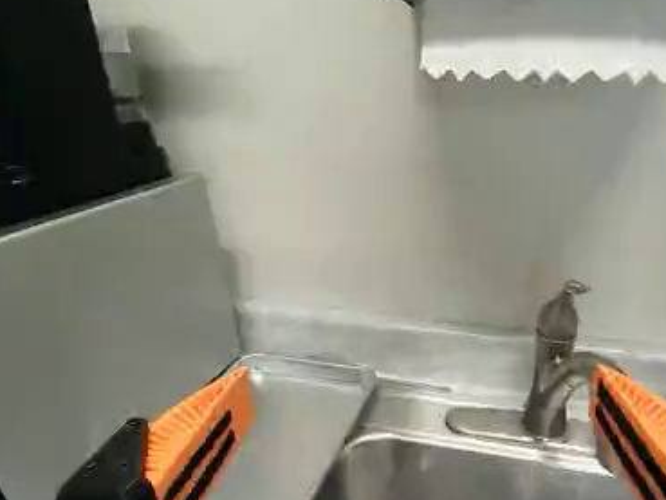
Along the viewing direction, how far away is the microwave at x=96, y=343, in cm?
around 50.5 centimetres
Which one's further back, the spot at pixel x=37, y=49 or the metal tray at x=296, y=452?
the metal tray at x=296, y=452
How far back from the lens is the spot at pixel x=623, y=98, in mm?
around 455 millimetres
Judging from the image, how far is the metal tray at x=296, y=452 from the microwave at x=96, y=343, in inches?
around 10.3 inches
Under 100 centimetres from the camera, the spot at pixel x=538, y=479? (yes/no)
yes
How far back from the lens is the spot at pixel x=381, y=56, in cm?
around 55.1 centimetres
